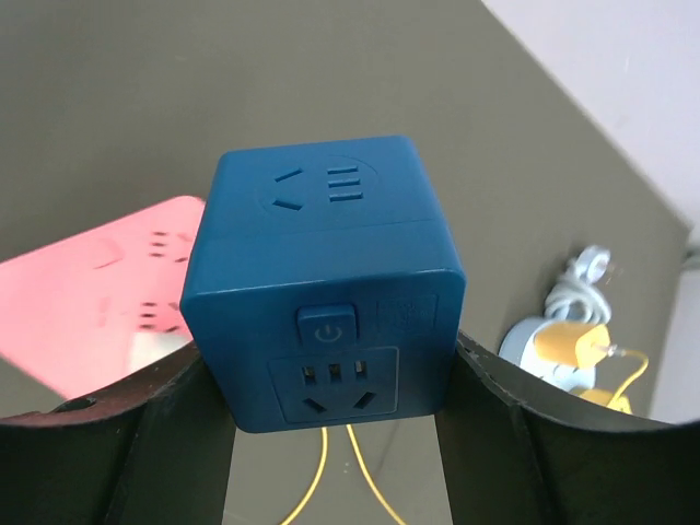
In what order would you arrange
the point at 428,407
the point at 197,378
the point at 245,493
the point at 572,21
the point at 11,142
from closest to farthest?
1. the point at 197,378
2. the point at 428,407
3. the point at 11,142
4. the point at 245,493
5. the point at 572,21

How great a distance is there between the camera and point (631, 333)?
0.500 meters

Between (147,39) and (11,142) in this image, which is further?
(147,39)

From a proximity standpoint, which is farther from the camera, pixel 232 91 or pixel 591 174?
pixel 591 174

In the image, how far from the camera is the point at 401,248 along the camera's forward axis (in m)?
0.089

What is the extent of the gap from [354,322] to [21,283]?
0.207 m

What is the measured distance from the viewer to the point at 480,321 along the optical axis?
0.398 metres

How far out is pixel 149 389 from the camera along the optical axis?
83 millimetres

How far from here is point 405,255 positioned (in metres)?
0.088

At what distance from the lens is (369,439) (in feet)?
1.101

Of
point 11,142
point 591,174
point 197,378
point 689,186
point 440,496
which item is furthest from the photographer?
point 689,186

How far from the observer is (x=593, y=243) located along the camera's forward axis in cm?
48.4

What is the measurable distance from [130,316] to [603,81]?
511 mm

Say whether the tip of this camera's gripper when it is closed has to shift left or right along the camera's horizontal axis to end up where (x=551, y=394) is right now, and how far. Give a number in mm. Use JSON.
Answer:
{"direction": "right", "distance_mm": 43}

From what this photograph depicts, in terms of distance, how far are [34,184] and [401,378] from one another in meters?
0.264

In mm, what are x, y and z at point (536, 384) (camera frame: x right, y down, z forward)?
(39, 25, 88)

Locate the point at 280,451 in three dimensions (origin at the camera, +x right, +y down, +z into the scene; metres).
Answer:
(-0.049, 0.132, 0.304)

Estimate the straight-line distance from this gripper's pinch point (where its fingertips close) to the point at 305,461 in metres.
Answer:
0.205

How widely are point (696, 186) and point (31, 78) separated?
680mm

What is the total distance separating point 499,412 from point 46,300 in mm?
230

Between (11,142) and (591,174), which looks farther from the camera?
(591,174)

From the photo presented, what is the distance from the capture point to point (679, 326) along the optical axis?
564 millimetres

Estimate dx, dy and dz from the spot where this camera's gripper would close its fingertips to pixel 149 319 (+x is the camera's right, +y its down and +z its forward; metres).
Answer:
(-0.112, 0.011, 0.097)

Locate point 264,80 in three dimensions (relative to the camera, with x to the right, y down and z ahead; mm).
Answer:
(-66, -143, 328)

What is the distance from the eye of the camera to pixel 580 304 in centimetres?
41.4

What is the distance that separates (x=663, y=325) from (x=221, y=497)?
59.6cm

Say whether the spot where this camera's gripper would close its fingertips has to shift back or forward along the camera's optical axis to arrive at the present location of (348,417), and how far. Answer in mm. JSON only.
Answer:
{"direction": "back", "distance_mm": 32}
